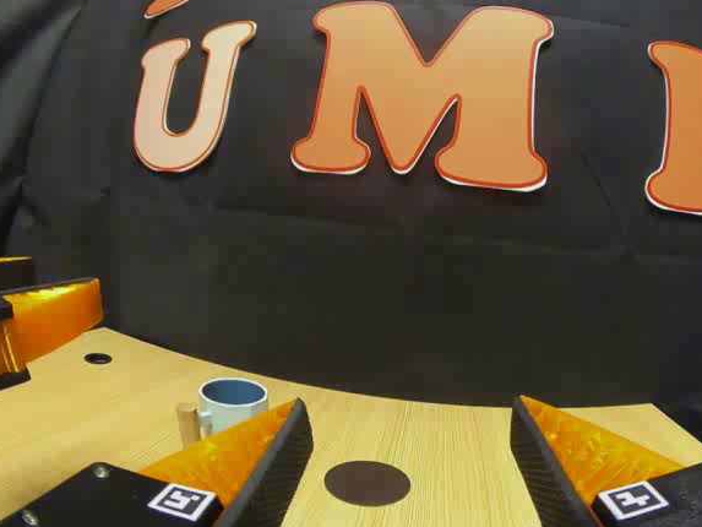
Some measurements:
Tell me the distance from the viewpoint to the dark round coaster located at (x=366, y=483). The depth is 36.3 centimetres.
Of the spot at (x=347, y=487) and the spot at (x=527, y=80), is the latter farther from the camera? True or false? True
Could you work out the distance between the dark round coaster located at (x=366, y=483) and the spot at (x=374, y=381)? The distance is about 25.4 centimetres.
